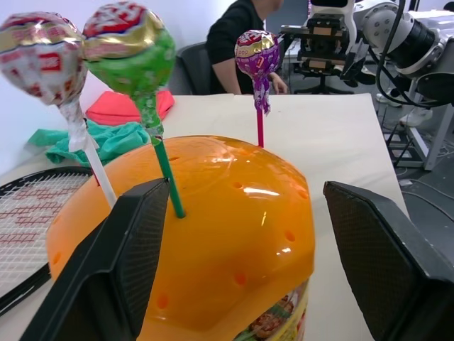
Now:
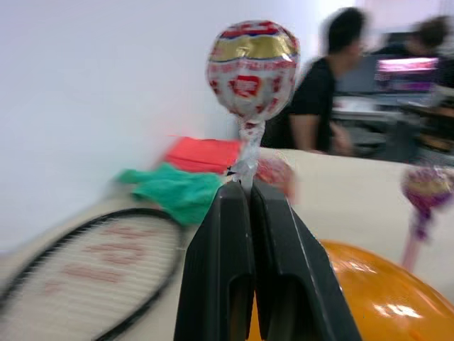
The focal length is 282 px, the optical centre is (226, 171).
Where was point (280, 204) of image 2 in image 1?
on the gripper
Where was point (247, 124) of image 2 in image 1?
moved
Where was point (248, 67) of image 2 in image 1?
moved
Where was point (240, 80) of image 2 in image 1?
moved
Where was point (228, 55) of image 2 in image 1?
moved
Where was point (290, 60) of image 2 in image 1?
moved
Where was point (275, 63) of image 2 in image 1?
moved
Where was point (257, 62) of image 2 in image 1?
moved
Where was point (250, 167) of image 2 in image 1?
moved
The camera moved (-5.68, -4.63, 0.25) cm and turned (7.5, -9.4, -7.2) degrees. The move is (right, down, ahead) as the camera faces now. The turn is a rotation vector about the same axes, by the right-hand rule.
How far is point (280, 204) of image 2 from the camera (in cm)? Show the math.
Same point in image 1: it moves with the camera, so can't triangulate
Estimated depth ≈ 7.5 cm
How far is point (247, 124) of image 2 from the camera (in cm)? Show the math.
Same point in image 1: it moved, so can't triangulate
Estimated depth ≈ 9.6 cm
